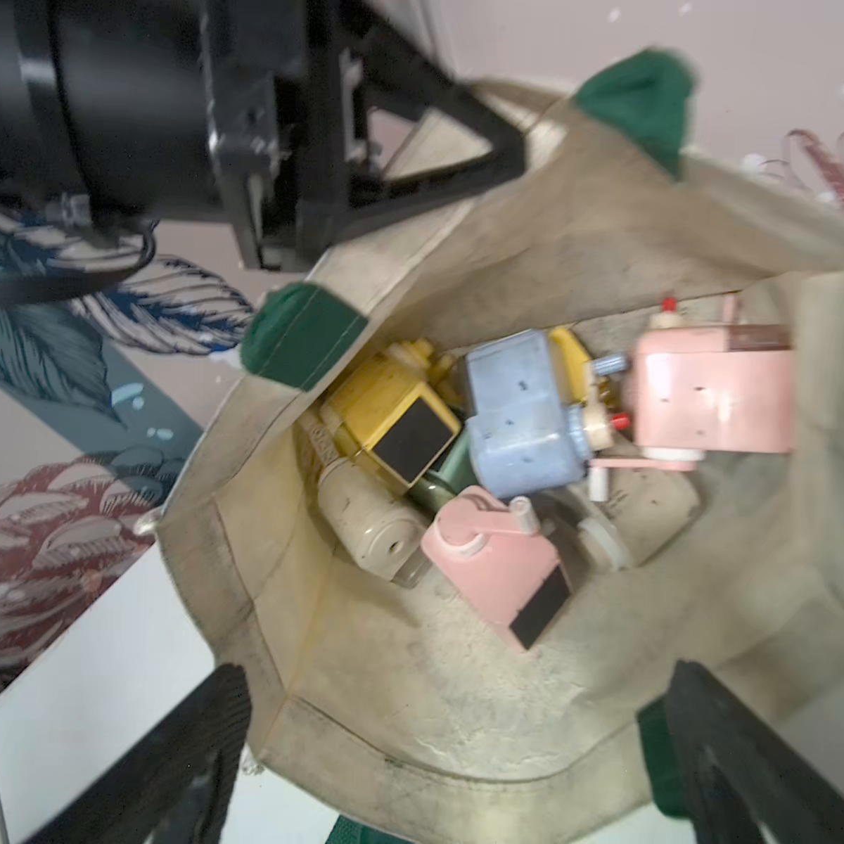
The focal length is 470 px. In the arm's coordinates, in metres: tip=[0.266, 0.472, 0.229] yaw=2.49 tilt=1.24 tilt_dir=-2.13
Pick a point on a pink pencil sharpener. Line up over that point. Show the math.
Pink pencil sharpener: pixel (484, 543)
Going straight down, the gripper lands at: (563, 814)
Error right in the image ≈ -0.025 m
Error up in the image ≈ 0.113 m
Image right, in the arm's axes = (cos(yaw), sin(yaw)) = (cos(2.49), sin(2.49)) = (-0.795, 0.606)
Image up, in the arm's axes = (-sin(yaw), cos(yaw)) = (-0.606, -0.795)
Move = error right × image right + error up × image up = -0.025 × (-0.795, 0.606) + 0.113 × (-0.606, -0.795) = (-0.049, -0.105) m
Goal = tip + move = (0.266, 0.472) + (-0.049, -0.105) = (0.217, 0.367) m
Length of the move = √((-0.049)² + (-0.105)²) = 0.116 m
Already lined up (within 0.02 m)? 0.116 ≥ 0.02, so no
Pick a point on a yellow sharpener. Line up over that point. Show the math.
Yellow sharpener: pixel (386, 406)
Going straight down, the gripper lands at: (563, 814)
Error right in the image ≈ -0.067 m
Error up in the image ≈ 0.167 m
Image right, in the arm's axes = (cos(yaw), sin(yaw)) = (cos(2.49), sin(2.49)) = (-0.795, 0.606)
Image up, in the arm's axes = (-sin(yaw), cos(yaw)) = (-0.606, -0.795)
Move = error right × image right + error up × image up = -0.067 × (-0.795, 0.606) + 0.167 × (-0.606, -0.795) = (-0.048, -0.173) m
Goal = tip + move = (0.266, 0.472) + (-0.048, -0.173) = (0.218, 0.299) m
Length of the move = √((-0.048)² + (-0.173)²) = 0.180 m
Already lined up (within 0.02 m)? 0.180 ≥ 0.02, so no
